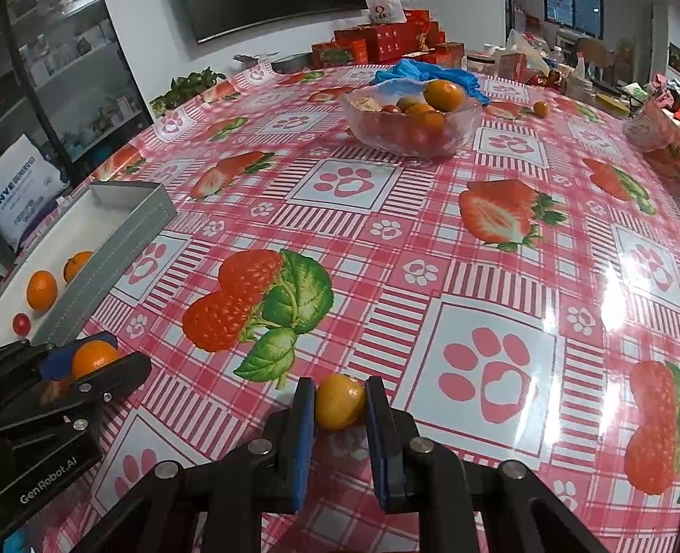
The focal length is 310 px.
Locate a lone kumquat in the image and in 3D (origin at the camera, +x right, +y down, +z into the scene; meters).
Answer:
(540, 108), at (0.259, -0.228, 0.297)

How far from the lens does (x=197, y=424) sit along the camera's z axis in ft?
0.407

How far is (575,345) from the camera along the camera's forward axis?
4.71 inches

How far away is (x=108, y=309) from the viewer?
0.621ft

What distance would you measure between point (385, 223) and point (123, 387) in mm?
179

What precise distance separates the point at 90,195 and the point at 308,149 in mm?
305

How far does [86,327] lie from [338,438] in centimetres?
21.4

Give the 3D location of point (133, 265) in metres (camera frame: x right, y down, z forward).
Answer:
(-0.173, -0.014, 0.217)

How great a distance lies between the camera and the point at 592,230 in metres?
0.167

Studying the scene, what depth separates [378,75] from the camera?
0.380 m

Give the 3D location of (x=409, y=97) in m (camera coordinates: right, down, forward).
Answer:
(0.070, -0.185, 0.274)

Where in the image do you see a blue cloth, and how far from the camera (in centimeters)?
(426, 74), 39.3 centimeters

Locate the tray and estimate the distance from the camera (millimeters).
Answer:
[109,263], 196 millimeters

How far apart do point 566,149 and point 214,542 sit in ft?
1.279

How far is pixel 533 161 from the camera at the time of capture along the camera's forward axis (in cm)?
23.0

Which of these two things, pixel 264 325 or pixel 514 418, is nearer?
pixel 514 418

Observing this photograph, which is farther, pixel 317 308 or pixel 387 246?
pixel 387 246

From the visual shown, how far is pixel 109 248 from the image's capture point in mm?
193

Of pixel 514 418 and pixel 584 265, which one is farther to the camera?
pixel 584 265

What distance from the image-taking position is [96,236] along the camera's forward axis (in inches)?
10.44

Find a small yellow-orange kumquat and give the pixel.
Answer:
(339, 407)
